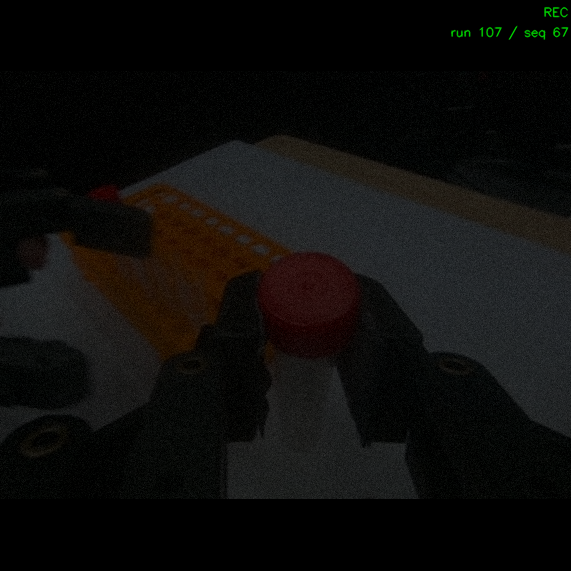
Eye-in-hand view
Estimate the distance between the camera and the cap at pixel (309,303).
2.8 inches

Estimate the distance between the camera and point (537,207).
60.0 inches

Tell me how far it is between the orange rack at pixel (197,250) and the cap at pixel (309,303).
10.4 inches

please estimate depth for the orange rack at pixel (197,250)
12.7 inches

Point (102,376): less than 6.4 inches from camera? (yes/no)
no

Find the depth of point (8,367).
4.3 inches

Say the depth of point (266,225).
16.9 inches

